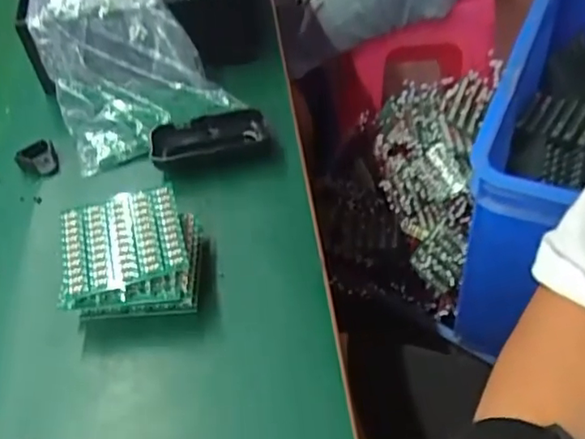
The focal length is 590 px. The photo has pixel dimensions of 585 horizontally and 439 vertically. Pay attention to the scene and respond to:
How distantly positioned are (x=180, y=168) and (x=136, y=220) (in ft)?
0.343

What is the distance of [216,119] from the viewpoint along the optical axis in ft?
1.857

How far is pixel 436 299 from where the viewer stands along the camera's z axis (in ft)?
2.958

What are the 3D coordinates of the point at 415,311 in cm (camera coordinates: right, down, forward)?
(18.5, 13.9, 88.7)

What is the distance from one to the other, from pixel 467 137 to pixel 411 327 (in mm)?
293

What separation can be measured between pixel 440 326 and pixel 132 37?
577 mm

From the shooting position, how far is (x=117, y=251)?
43.1 cm

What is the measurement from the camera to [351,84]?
1288 mm

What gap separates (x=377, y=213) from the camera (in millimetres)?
898

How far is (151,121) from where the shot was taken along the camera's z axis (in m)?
0.580

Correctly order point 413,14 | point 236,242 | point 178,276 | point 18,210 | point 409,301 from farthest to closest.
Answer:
point 413,14
point 409,301
point 18,210
point 236,242
point 178,276

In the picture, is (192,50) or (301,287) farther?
(192,50)

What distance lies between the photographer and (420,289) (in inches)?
34.71

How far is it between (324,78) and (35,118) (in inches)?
27.77

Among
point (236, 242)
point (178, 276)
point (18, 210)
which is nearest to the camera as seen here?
point (178, 276)

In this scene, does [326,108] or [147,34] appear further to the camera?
[326,108]

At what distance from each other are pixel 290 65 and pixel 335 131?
22.2 cm

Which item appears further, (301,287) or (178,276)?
(301,287)

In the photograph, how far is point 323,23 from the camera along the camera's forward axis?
1.175 m

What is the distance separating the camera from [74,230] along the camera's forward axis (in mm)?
444

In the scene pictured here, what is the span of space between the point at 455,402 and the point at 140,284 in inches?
13.52

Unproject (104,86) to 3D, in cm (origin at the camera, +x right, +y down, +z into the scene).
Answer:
(-18.6, -13.2, 58.4)

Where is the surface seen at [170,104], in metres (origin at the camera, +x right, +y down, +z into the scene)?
(-0.124, -0.116, 0.597)
